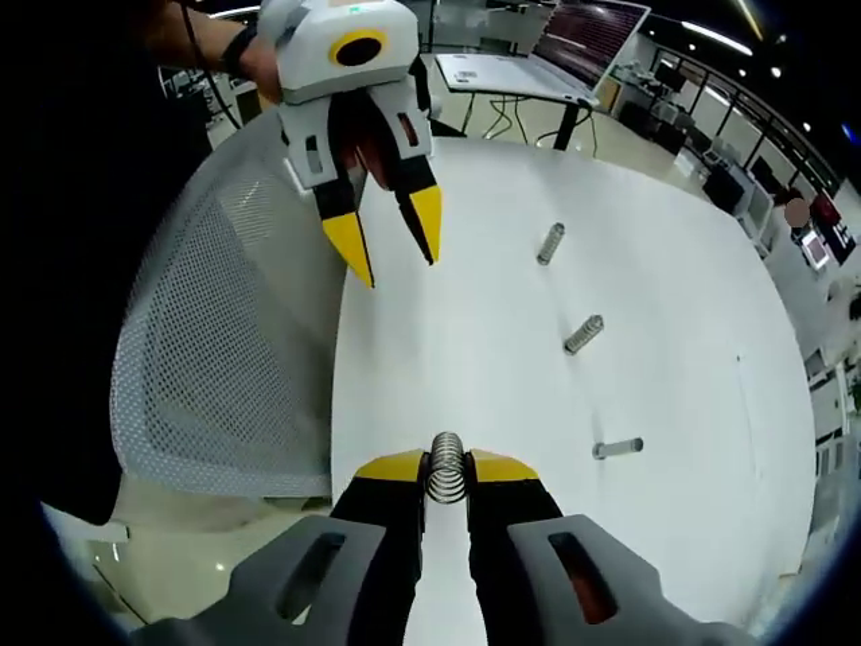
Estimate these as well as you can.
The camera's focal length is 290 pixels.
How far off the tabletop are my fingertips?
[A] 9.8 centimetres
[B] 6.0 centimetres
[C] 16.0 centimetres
[A] 9.8 centimetres
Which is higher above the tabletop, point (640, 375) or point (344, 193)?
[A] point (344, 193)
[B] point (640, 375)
[A] point (344, 193)
